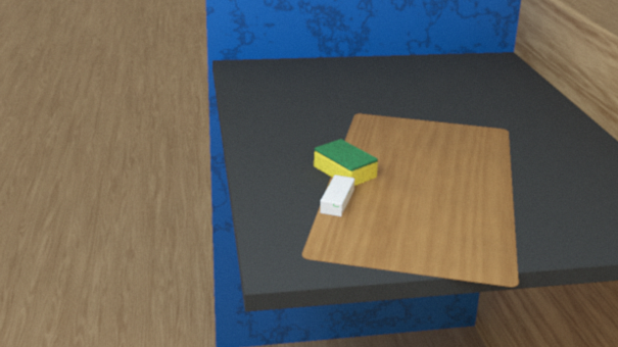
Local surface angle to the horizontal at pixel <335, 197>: 1°
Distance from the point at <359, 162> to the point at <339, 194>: 9 cm
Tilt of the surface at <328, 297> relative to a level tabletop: 90°
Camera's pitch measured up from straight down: 62°
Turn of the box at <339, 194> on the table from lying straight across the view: 74°
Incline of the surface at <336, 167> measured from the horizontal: 88°
